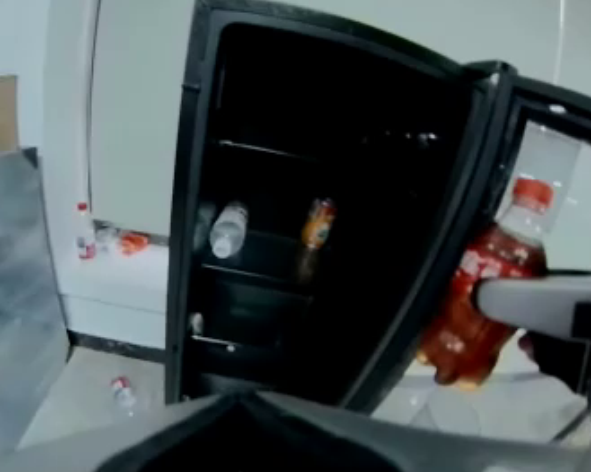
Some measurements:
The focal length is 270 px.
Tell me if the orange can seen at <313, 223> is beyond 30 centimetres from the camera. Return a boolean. True
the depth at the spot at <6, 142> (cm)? 49.4 centimetres.
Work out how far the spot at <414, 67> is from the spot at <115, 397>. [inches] 46.1 inches.
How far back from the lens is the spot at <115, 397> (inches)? 28.3 inches.
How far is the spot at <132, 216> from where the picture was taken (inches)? 35.8 inches.
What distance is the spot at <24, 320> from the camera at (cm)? 54.5 centimetres.
